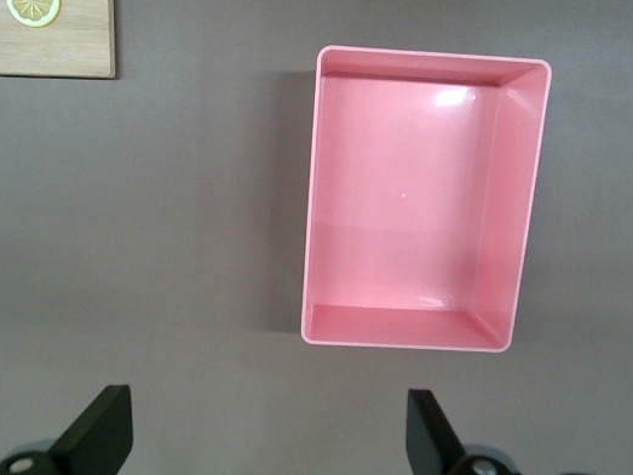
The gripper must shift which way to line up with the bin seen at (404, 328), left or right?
Right.
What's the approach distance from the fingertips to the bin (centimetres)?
Around 39.1 cm.
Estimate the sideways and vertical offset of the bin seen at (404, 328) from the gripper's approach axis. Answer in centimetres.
13.6 cm to the right, 10.9 cm down.
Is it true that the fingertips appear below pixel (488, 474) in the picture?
No.
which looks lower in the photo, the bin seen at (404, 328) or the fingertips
The fingertips.
